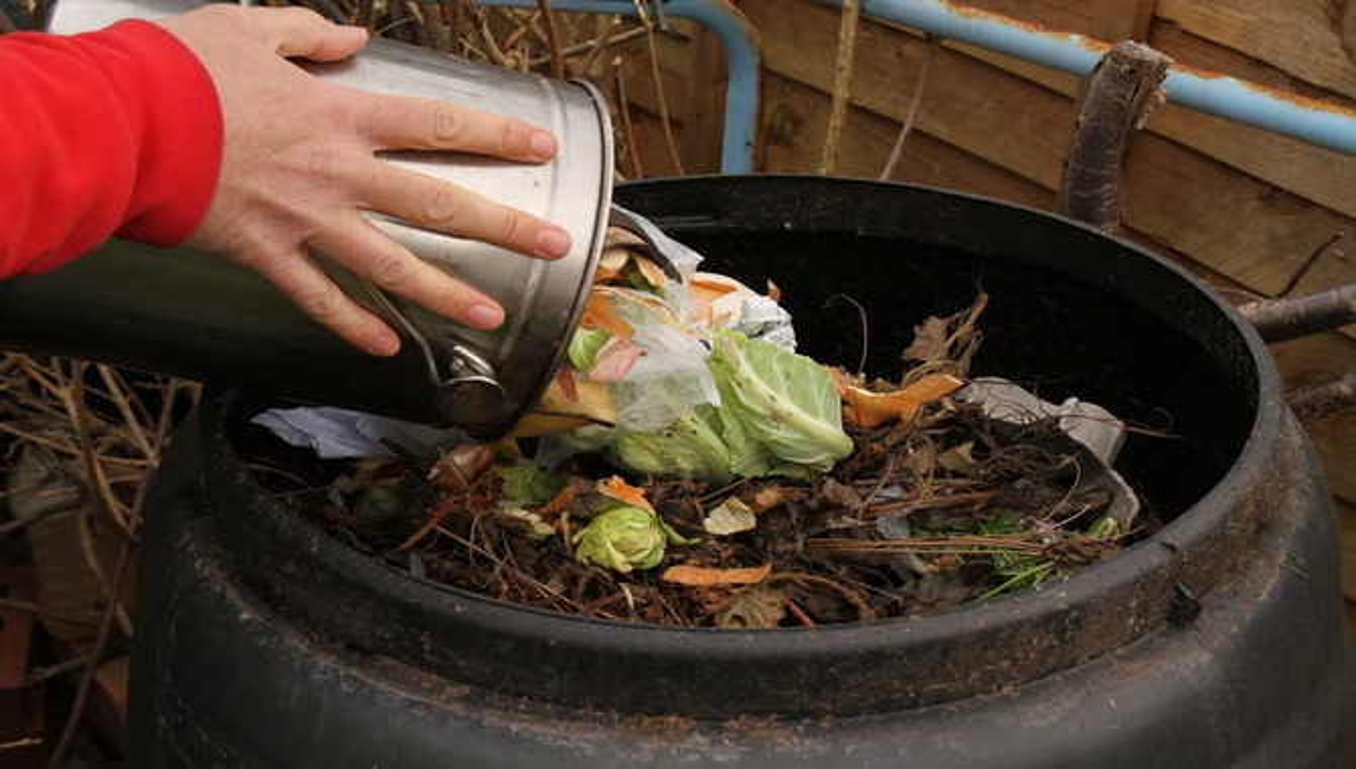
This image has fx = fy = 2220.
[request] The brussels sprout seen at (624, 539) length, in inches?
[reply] 2.0
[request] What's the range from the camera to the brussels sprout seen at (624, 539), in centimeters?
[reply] 110.2
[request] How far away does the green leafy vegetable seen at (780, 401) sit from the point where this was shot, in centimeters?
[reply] 117.1
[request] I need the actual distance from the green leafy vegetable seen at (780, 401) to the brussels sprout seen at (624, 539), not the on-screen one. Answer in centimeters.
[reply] 12.6
